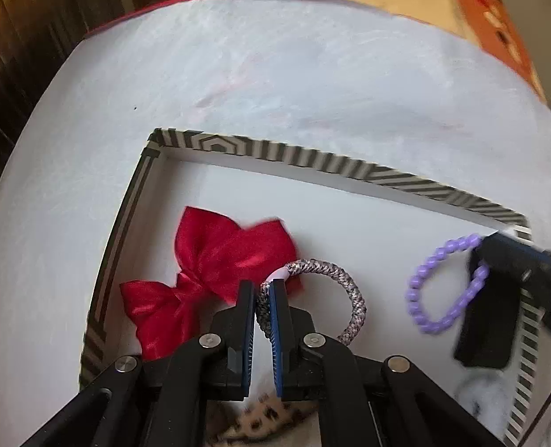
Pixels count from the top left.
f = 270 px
(1) How far is the surface at (175, 294) from where the picture was taken? (Unit: cm)
Solution: about 13.5 cm
(2) distance from camera to the surface at (142, 102)? (Unit: cm)
Solution: about 20.2 cm
(3) Could you figure out which of the surface at (455, 387) and the surface at (198, 1) is farther away?
Solution: the surface at (198, 1)
(4) Estimate the distance that separates the surface at (455, 387) and the surface at (198, 1). (Unit: cm)
Solution: about 41.7 cm
